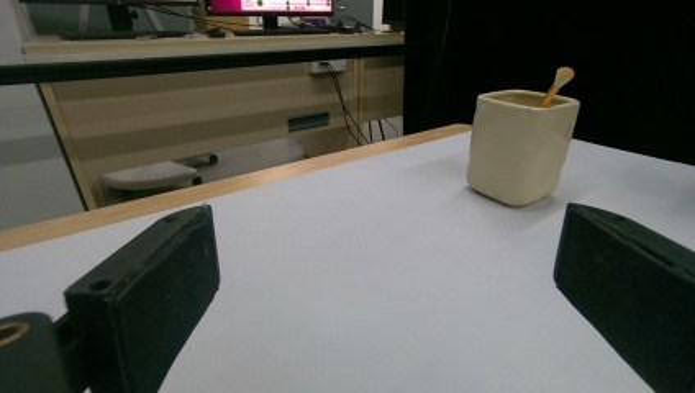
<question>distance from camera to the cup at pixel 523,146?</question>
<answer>approximately 342 mm</answer>
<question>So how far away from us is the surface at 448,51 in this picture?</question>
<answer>approximately 1230 mm</answer>
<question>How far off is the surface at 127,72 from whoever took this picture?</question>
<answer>approximately 906 mm</answer>
